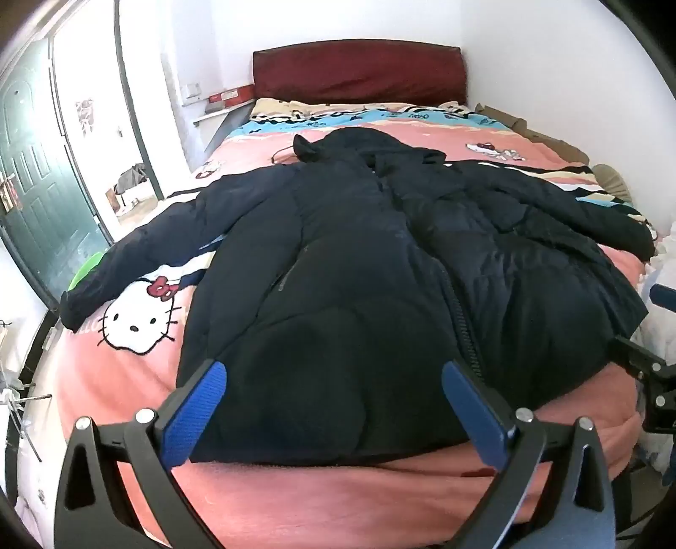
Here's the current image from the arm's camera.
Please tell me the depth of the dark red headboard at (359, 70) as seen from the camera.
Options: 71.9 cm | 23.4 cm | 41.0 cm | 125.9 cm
125.9 cm

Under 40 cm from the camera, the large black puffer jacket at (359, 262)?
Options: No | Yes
Yes

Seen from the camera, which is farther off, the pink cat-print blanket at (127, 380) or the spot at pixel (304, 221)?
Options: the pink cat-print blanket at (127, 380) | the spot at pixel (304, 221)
the spot at pixel (304, 221)

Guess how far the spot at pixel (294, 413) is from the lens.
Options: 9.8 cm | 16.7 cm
16.7 cm

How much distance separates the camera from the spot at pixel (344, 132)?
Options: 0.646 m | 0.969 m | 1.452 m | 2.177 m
0.646 m

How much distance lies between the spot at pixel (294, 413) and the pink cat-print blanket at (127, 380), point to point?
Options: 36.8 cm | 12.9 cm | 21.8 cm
21.8 cm

